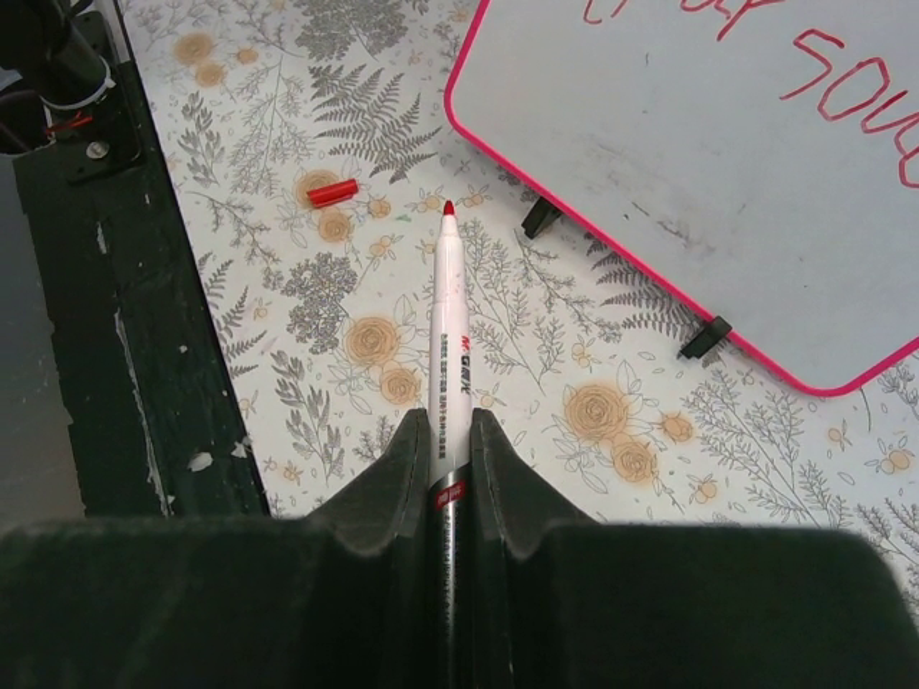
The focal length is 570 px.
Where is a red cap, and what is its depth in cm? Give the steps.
Location: (330, 194)
Endpoints: (310, 200), (356, 187)
Apparent size = √((356 - 310)² + (200 - 187)²) = 48 px
Actual size ≈ 3.9 cm
Depth = focal length × actual size / apparent size = 570 × 3.9 / 48 = 46.3 cm
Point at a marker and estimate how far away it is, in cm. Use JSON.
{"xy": [448, 381], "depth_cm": 12.9}
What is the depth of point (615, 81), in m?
0.346
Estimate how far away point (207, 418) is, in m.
0.414
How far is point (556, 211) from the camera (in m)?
0.437
